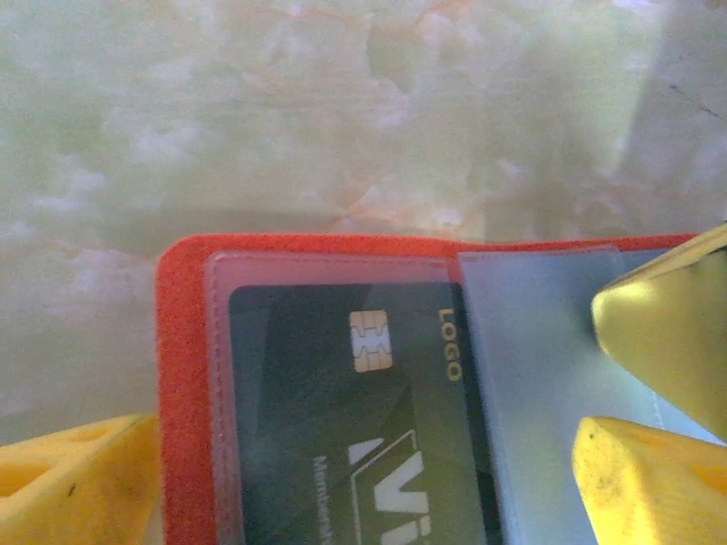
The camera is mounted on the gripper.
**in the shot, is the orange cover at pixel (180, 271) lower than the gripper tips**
No

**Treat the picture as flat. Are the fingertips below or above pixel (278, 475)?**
Above

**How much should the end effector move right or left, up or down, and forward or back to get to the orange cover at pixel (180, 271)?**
Left 0.034 m / up 0.034 m / forward 0.000 m

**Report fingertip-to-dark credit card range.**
~0.013 m

